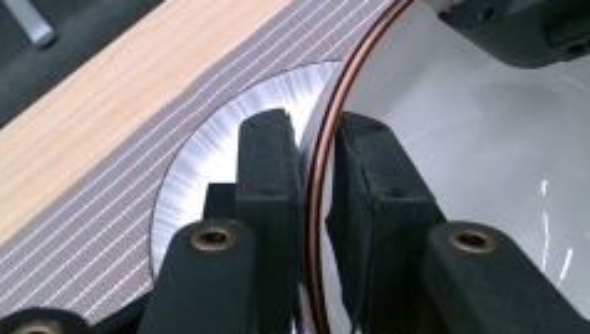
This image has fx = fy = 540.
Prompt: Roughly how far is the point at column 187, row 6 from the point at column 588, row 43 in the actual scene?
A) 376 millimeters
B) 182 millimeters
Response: A

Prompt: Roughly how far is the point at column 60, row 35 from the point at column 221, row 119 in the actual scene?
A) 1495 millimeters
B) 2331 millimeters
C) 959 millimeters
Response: A

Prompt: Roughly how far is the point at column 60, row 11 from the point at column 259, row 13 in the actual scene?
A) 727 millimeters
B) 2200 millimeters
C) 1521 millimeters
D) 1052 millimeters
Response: C

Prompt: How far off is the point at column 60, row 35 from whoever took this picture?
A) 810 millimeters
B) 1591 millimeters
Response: B

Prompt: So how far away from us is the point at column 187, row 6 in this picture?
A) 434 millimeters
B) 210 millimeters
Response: A

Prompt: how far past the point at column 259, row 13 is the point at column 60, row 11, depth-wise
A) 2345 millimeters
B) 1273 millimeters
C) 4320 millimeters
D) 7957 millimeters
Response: B

